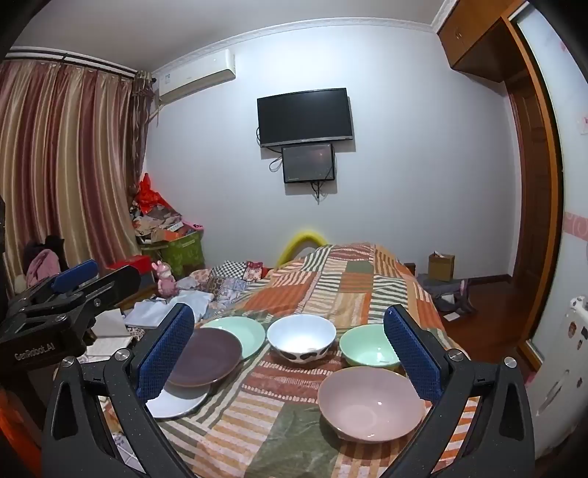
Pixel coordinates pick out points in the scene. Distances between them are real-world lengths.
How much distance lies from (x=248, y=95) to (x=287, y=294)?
1.772 meters

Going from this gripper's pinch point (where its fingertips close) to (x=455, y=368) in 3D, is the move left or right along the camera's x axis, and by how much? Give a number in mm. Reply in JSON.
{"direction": "right", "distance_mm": 62}

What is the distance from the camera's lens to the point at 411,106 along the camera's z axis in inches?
54.94

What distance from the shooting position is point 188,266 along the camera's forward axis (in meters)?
1.474

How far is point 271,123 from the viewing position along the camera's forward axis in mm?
1626

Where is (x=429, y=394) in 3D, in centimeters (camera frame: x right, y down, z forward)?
(5.7, 6.1, 6.3)

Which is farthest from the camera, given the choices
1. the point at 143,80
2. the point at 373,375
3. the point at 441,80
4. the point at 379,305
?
the point at 143,80

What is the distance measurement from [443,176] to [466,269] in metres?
0.889

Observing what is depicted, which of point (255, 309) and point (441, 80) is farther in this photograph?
point (441, 80)

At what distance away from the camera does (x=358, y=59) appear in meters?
1.373

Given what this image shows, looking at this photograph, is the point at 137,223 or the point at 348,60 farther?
the point at 137,223

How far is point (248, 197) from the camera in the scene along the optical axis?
1895 mm

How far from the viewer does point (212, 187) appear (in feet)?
6.382

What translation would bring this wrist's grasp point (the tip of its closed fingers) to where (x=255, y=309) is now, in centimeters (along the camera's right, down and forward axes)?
(-9.6, 15.8, 52.1)

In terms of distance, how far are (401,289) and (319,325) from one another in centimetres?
36.4

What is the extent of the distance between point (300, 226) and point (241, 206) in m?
0.537

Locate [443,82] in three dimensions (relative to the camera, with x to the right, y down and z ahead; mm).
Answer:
(1366, -1417, 1241)

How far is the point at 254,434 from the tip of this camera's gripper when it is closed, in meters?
0.272

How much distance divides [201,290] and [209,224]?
929 millimetres

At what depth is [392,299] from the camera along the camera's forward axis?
64.1cm

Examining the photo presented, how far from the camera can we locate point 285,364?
1.342 ft

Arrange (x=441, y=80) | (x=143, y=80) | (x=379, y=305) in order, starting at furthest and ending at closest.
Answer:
(x=143, y=80) → (x=441, y=80) → (x=379, y=305)

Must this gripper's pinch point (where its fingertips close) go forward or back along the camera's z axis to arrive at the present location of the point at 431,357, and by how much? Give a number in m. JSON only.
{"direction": "back", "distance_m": 0.059}

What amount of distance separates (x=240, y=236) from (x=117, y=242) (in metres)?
1.124

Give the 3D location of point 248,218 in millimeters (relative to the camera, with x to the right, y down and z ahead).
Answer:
(-331, -224, 1941)

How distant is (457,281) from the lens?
134.2 centimetres

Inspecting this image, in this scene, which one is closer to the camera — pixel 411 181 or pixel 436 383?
pixel 436 383
